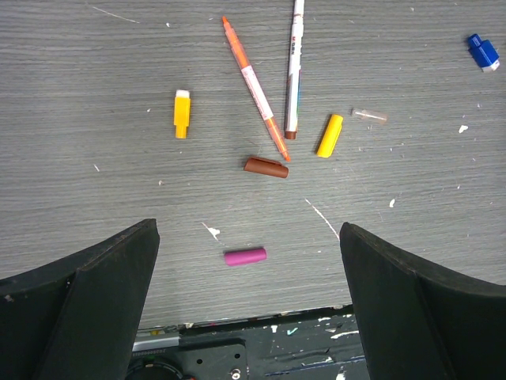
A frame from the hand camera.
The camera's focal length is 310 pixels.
> Relative to the fingertips, is the white pen at (297, 27) or the magenta cap at (238, 257) nearer?
The magenta cap
> please estimate depth for the blue cap at (482, 51)
About 0.294 m
> How far across, left or right, is the brown cap at (258, 165) from the jaws?
0.007 m to the right
> whats the distance to the orange pen at (238, 51) from the gripper fingers
About 0.181 m
> how far do I still have to push forward to be even with the brown cap at (258, 165)
About 0.118 m
> Figure out whether the blue cap at (482, 51) lies left or right of the hand.
Right
